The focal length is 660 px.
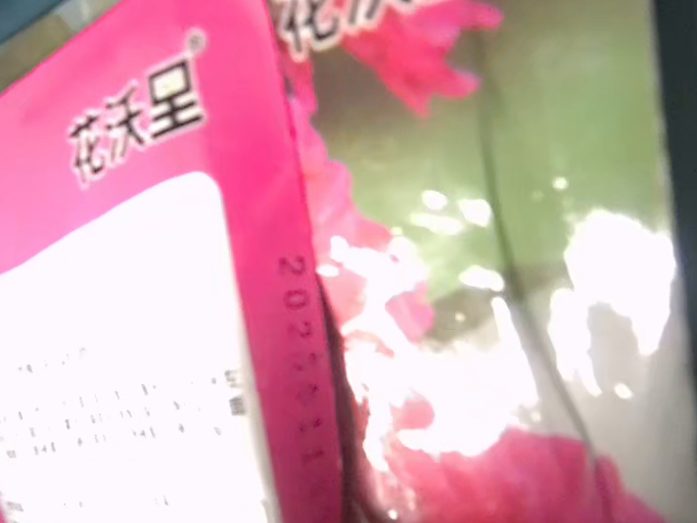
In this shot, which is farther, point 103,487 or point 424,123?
point 103,487

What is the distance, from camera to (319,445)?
88 mm

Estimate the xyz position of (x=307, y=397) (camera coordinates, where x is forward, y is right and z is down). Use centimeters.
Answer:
(8.7, -0.6, 1.7)

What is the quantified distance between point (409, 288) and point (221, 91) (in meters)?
0.032

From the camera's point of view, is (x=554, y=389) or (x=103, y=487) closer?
(x=554, y=389)

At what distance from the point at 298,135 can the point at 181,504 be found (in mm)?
54

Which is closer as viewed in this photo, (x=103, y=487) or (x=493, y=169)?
(x=493, y=169)

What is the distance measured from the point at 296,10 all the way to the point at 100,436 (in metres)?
0.068

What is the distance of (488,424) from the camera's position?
0.076 meters

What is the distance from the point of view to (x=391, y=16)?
0.071 m

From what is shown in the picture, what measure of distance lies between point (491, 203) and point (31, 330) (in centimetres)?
8.0

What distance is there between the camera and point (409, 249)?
0.076 m

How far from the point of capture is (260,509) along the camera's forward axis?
3.48 inches

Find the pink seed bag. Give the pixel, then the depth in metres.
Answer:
[131,394], 0.098 metres

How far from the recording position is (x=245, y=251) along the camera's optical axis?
3.37 inches

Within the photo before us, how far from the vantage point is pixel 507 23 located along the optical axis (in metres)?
0.065

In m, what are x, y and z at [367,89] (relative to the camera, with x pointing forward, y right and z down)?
(0.075, 0.002, -0.017)

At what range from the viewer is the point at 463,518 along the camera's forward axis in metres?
0.079
